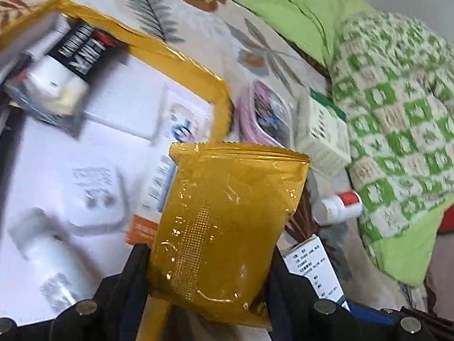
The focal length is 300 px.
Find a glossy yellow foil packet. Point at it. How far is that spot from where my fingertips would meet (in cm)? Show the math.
Where the fingertips would meet: pixel (205, 248), depth ≈ 13.1 cm
Glossy yellow foil packet: pixel (227, 218), depth ≈ 11.2 cm
Ahead = object depth - fingertip depth = 11.2 - 13.1 = -1.9 cm
Right of the fingertips ≈ 0.9 cm
Down from the fingertips ≈ -1.7 cm
Distance = √(ahead² + right² + down²) = √((-1.9)² + 0.9² + (-1.7)²) = 2.7 cm
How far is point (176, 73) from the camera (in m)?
0.305
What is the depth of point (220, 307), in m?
0.103
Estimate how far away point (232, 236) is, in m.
0.110
